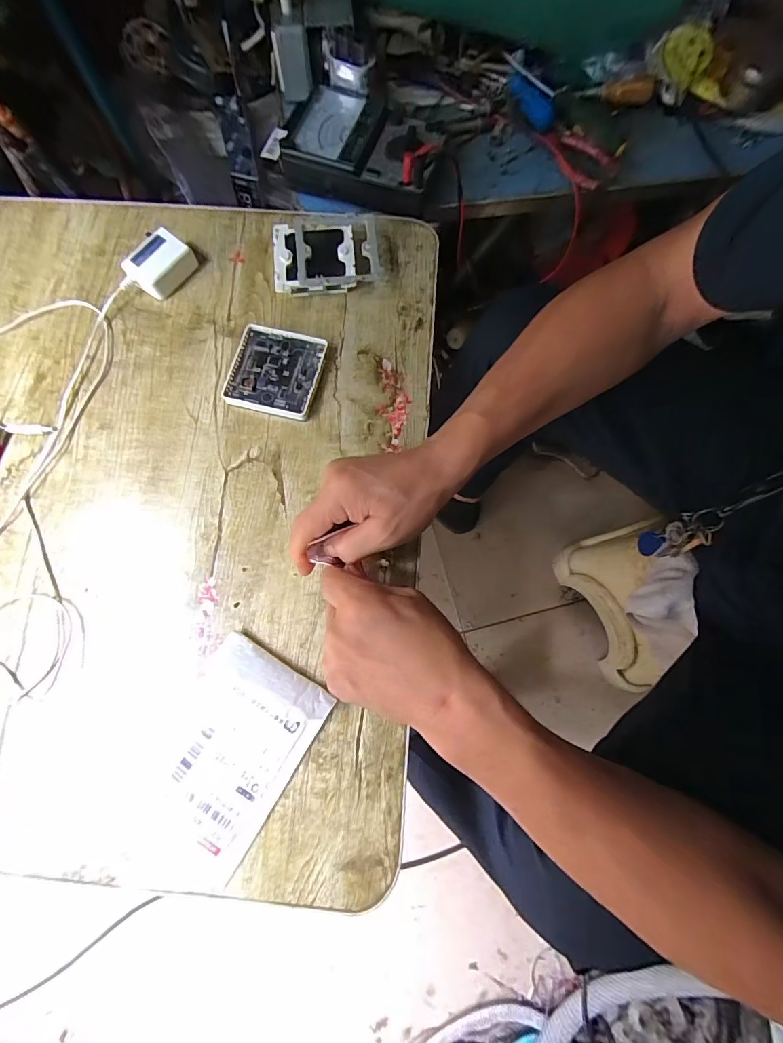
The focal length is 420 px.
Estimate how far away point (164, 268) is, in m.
0.43
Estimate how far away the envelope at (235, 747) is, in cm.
33.5
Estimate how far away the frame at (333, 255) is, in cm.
44.1
